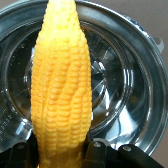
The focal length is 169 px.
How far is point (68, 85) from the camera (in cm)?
10.6
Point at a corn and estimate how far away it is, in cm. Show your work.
Pixel: (62, 81)
Edges: (31, 79), (90, 79)
Span in pixels = 90 − 31 = 59 px
Real span ≈ 4.0 cm
Depth = focal length × real span / span in pixels = 169 × 4.0 / 59 = 11.5 cm
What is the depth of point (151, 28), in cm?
28.0
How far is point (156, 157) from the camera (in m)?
0.354
